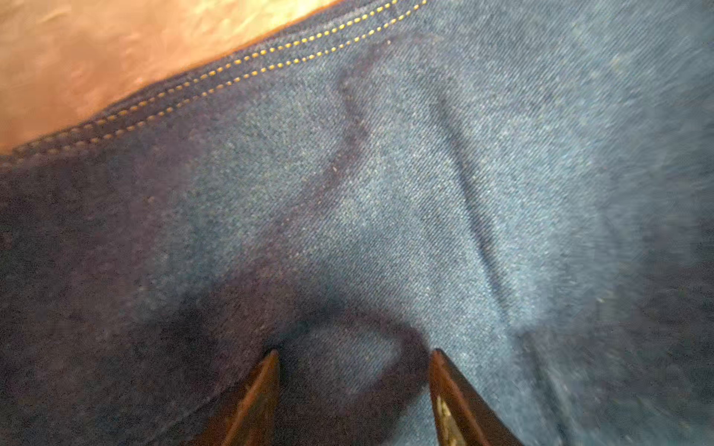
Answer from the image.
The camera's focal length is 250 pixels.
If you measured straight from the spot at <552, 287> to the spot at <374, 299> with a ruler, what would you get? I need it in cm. 7.2
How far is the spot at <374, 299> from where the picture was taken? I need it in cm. 9.9
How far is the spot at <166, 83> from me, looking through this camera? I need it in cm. 9.8
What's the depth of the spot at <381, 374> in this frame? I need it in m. 0.099
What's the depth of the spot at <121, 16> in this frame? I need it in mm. 99
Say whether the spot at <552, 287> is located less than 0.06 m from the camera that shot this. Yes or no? no
